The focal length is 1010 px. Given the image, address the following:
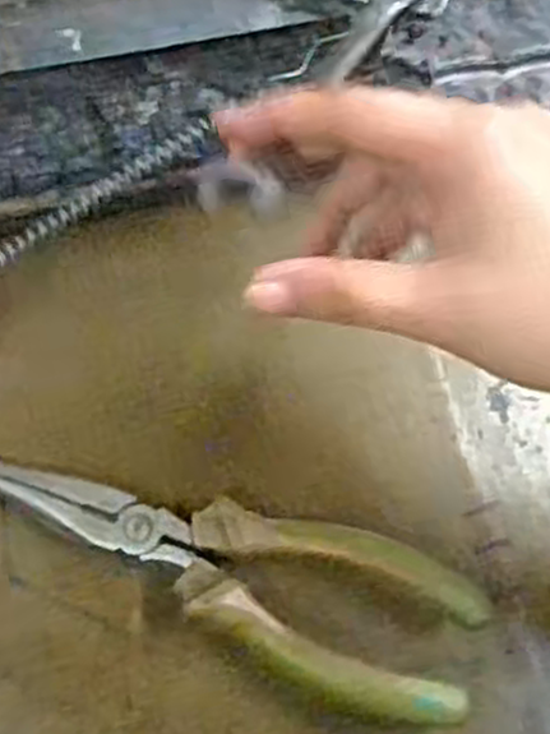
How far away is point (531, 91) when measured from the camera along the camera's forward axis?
0.417 m

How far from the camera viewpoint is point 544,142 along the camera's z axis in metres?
0.268

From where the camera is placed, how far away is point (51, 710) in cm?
35.8

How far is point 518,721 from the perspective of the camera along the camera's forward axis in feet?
1.243

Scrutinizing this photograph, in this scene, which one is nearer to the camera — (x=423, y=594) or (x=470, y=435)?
(x=423, y=594)

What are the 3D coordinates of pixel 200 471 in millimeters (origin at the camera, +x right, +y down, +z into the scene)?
(-29, 40, 390)

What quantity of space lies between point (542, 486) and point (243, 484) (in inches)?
4.53

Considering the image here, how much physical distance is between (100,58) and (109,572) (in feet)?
0.634

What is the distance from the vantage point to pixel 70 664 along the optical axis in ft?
1.189

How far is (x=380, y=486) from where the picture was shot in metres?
0.395

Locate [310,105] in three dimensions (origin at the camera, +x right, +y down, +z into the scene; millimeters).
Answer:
(10, -73, 278)

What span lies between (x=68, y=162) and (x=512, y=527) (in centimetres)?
21.9

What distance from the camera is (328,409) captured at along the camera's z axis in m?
0.399

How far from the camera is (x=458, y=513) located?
15.51 inches

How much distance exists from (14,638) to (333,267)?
189 millimetres

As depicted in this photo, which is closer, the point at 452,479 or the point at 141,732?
the point at 141,732

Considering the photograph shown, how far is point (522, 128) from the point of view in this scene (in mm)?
267

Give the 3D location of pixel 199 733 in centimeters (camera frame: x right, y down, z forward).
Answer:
(-2.7, 12.8, 35.9)

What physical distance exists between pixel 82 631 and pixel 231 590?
58 mm

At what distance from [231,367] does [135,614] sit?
0.101 meters
